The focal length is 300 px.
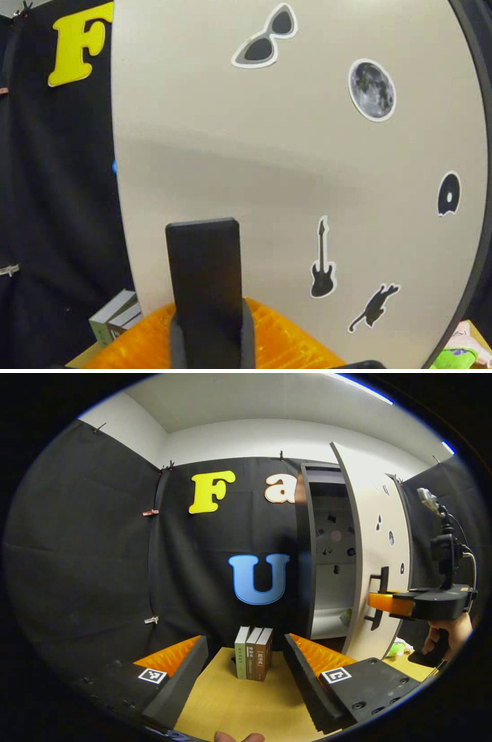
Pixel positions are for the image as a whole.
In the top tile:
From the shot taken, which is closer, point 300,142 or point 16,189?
point 300,142

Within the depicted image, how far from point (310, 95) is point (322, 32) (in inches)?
1.99

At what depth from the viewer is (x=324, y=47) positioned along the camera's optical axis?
155 millimetres

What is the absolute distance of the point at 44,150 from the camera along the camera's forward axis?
703mm

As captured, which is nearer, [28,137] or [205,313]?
[205,313]

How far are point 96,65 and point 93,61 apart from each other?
1.9 centimetres

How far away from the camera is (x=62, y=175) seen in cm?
72.8

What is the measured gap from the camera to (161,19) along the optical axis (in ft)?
0.452

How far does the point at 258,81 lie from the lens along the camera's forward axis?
0.153m

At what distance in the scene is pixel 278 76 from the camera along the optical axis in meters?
0.155

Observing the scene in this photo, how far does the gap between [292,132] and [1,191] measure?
922 millimetres

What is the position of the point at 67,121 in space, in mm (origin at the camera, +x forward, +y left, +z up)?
(714, 524, 210)

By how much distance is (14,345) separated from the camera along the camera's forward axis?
608 millimetres

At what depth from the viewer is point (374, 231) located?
184 mm

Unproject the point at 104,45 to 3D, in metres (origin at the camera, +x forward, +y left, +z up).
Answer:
(0.674, 0.402, 0.463)

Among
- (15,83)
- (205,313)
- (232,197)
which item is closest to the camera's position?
(205,313)

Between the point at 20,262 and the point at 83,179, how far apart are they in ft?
1.309
